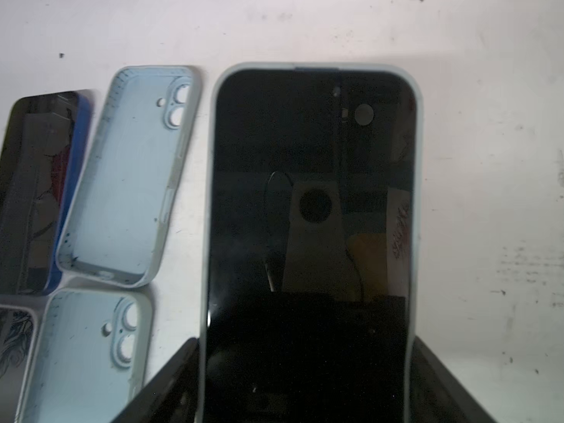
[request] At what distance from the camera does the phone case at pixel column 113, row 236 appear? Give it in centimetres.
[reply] approx. 18.2 cm
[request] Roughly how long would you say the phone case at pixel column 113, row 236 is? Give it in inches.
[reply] approx. 6.1 in
